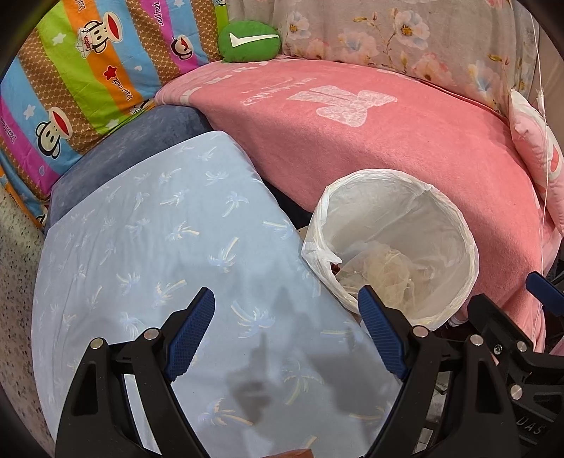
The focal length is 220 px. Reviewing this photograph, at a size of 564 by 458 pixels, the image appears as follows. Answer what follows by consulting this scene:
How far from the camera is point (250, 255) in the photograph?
0.889ft

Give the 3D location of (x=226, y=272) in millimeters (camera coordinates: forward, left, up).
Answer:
(259, 75, -53)

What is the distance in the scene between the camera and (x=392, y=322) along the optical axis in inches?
3.06

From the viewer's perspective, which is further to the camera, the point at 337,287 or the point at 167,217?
the point at 167,217

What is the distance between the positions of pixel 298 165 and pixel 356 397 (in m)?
0.454

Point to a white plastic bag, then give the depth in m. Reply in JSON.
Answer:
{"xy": [398, 179], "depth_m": 0.320}

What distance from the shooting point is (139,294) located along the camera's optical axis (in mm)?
242

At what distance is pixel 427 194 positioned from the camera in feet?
0.991

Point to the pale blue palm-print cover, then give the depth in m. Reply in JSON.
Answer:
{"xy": [158, 246], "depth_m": 0.289}

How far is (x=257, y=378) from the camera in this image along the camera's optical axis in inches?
7.16

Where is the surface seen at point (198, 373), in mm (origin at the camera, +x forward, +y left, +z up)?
(184, 96, -156)

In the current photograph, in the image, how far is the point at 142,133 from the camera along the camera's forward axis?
620 millimetres

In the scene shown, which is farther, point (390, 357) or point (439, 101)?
point (439, 101)

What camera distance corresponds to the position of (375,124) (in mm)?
381

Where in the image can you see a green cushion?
(248,40)

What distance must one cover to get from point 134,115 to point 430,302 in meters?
1.276

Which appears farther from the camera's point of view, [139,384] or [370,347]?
[370,347]

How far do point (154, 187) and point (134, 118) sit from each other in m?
0.770

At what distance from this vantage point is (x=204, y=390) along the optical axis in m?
0.172

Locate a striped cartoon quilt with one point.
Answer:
[71, 77]

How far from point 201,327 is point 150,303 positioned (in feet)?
0.665
